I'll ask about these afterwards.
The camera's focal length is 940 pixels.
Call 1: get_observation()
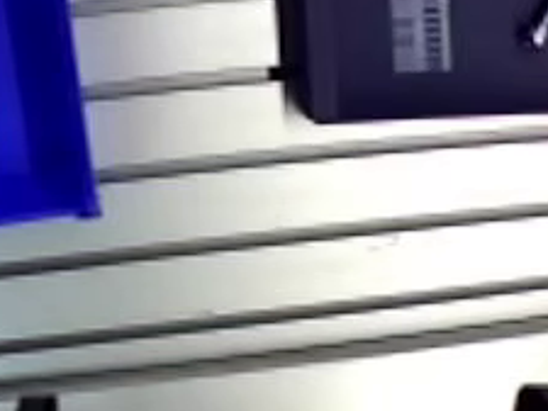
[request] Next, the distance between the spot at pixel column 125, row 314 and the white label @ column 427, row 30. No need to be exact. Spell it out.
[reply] twenty-five centimetres
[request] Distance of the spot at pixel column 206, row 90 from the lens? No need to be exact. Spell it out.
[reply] fifty-five centimetres
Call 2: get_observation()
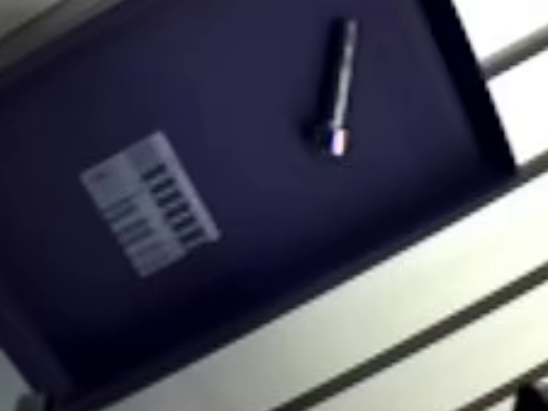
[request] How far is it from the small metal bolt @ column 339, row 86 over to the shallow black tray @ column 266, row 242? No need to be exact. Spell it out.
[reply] seven centimetres
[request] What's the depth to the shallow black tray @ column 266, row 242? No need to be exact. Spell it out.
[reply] thirty-seven centimetres
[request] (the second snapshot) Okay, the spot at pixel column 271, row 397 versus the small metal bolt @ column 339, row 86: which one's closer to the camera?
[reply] the small metal bolt @ column 339, row 86
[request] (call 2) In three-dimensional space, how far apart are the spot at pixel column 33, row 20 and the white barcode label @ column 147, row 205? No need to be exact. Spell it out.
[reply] eight centimetres
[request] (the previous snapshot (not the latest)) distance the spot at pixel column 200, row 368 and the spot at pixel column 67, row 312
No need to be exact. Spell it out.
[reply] nine centimetres
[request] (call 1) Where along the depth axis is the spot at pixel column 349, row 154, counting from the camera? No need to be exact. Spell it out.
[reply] fifty-seven centimetres
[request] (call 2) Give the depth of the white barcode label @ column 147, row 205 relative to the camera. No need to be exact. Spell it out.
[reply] thirty-six centimetres
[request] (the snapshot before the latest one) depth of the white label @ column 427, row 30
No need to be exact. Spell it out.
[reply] fifty-five centimetres
